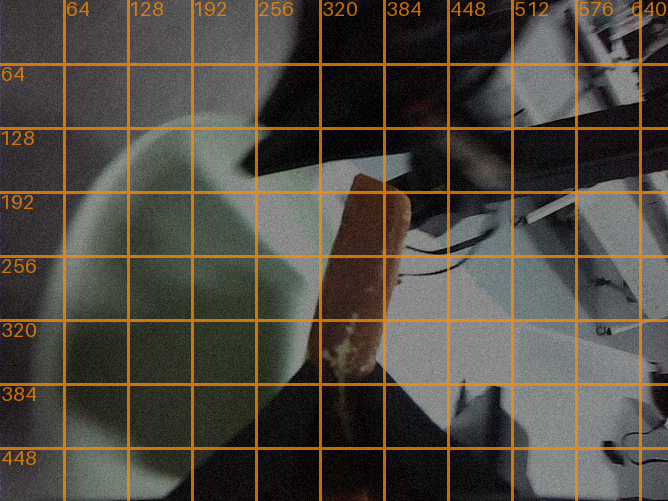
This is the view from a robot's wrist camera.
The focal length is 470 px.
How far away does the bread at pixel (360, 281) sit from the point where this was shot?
10.1 centimeters
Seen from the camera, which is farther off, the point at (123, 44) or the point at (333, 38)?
The point at (123, 44)
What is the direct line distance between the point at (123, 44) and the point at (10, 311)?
22.3 centimeters
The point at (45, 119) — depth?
31.5 centimeters
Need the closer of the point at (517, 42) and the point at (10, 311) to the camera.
The point at (517, 42)
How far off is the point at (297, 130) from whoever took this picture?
21.6 centimeters
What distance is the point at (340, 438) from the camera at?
9.9 centimeters
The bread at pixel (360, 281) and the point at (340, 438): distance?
3.3 centimeters
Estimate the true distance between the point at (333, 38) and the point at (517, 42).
7.7 centimeters
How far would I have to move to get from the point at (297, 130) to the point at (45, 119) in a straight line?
20.4 centimeters
